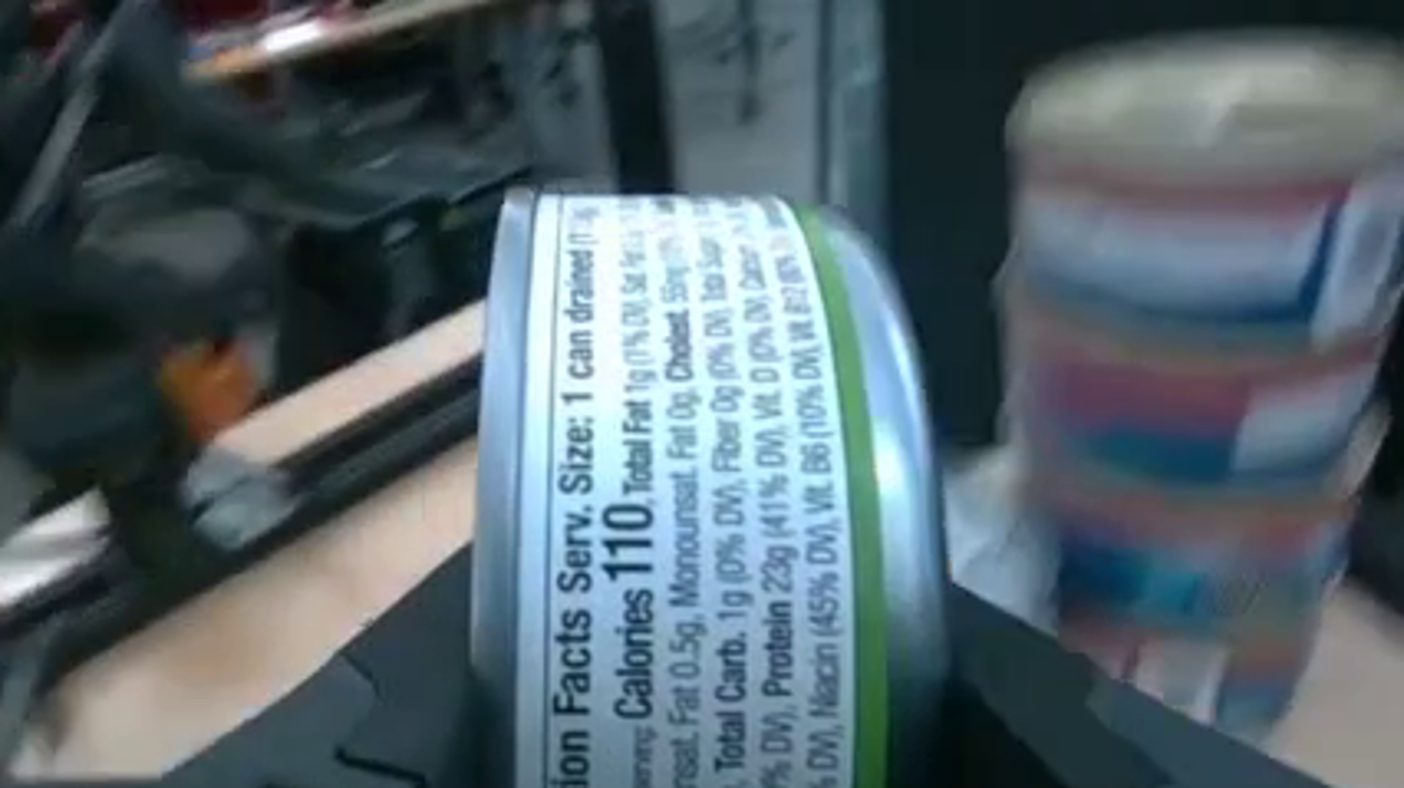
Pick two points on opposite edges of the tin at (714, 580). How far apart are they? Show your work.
Real span ≈ 3.3 cm
Edge pixels: (472, 580), (937, 580)
Span in pixels = 937 - 472 = 465 px
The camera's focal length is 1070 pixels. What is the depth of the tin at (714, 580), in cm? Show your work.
Distance = focal length · real span / span in pixels = 1070 · 3.3 / 465 = 7.6 cm
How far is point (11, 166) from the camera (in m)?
0.28
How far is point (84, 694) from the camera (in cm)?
59.0
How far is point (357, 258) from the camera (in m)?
2.28
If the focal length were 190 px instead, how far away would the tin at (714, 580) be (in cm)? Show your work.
Distance = focal length · real span / span in pixels = 190 · 3.3 / 465 = 1.3 cm
